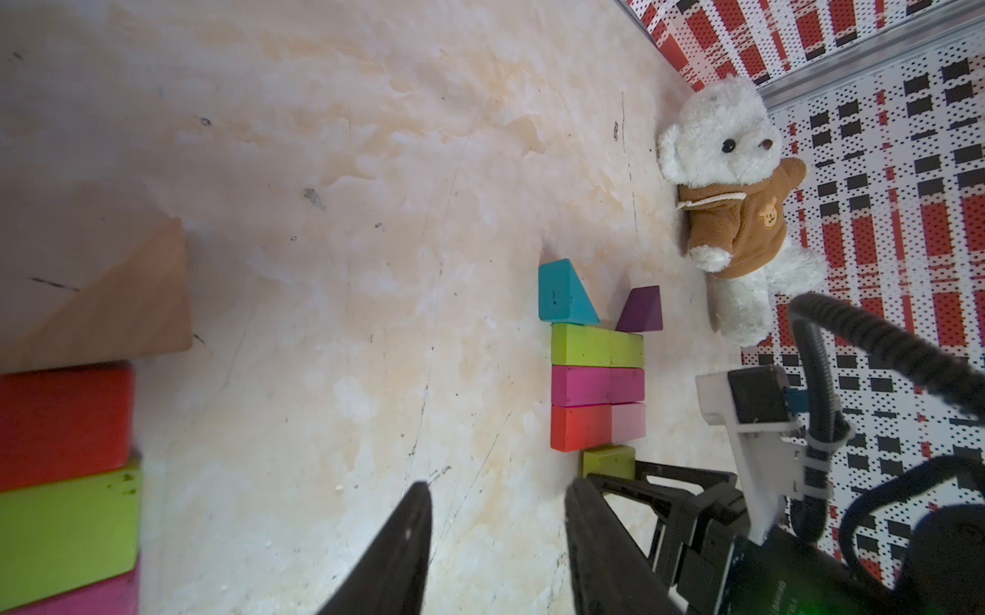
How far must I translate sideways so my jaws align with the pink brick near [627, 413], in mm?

116 millimeters right

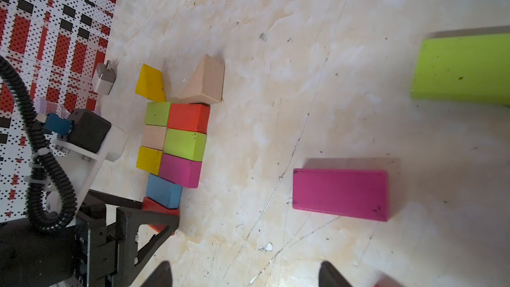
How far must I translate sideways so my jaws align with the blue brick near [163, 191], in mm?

97 millimeters left

